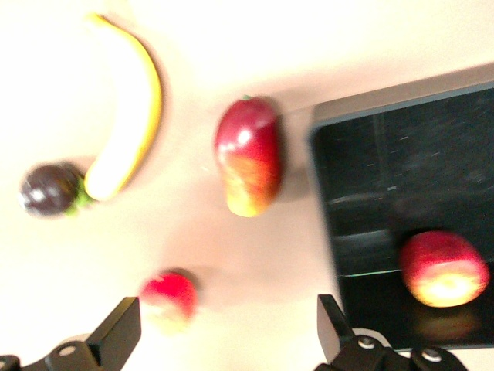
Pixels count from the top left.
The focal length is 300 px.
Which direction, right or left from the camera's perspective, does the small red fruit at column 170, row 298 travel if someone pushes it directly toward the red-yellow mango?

right

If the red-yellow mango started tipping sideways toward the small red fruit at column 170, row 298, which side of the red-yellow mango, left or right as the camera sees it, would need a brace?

left

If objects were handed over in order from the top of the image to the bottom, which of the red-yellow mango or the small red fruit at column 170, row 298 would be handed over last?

the small red fruit

